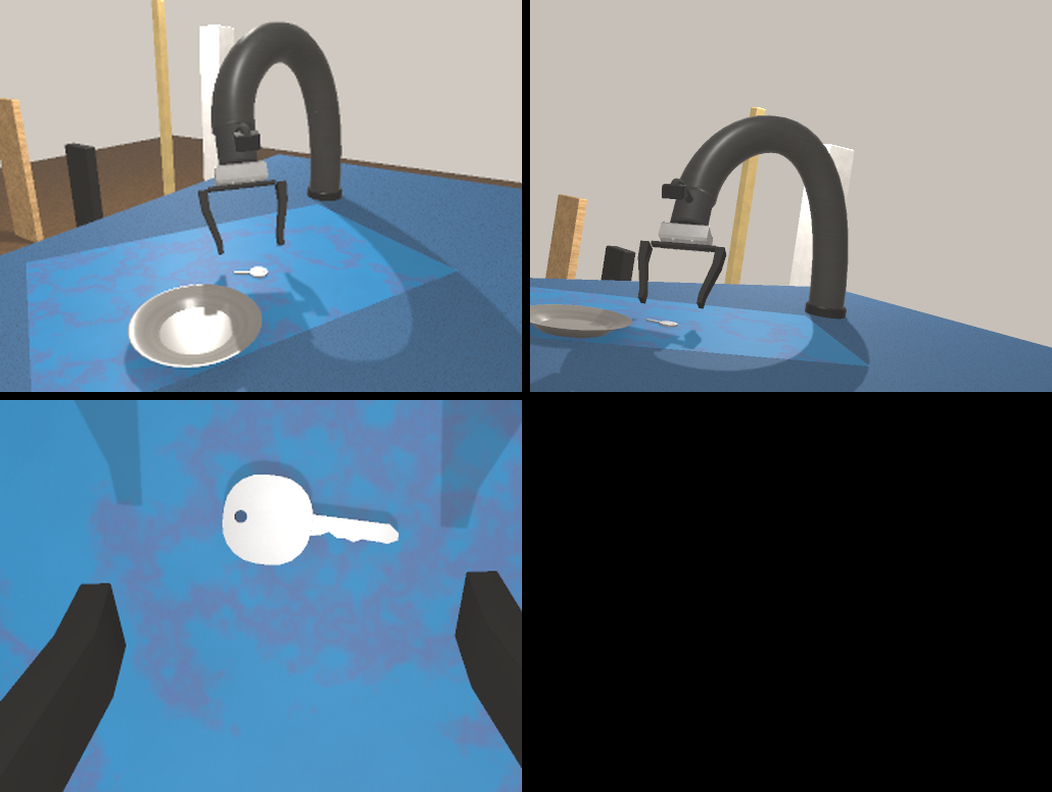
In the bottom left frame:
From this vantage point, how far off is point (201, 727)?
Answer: 21.4 centimetres
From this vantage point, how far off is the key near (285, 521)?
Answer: 19.8 centimetres
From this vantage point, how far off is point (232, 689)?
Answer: 21.1 centimetres
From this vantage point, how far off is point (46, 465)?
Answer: 20.7 centimetres
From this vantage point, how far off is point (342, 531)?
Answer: 19.7 centimetres
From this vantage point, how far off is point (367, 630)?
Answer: 20.3 centimetres
